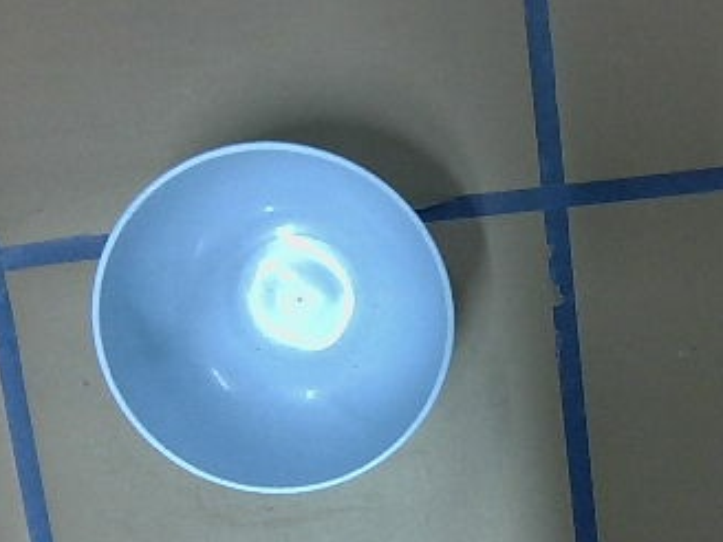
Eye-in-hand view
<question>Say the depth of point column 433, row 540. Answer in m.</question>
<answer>0.452 meters.</answer>
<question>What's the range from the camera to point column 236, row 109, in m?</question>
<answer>0.440 meters.</answer>
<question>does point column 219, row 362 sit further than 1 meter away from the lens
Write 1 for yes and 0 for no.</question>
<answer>0</answer>
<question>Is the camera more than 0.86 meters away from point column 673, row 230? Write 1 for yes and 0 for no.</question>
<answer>0</answer>
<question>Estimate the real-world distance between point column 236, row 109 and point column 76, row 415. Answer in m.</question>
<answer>0.152 meters.</answer>
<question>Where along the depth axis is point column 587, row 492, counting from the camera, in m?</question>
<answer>0.441 meters.</answer>
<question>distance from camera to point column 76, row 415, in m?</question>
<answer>0.464 meters.</answer>
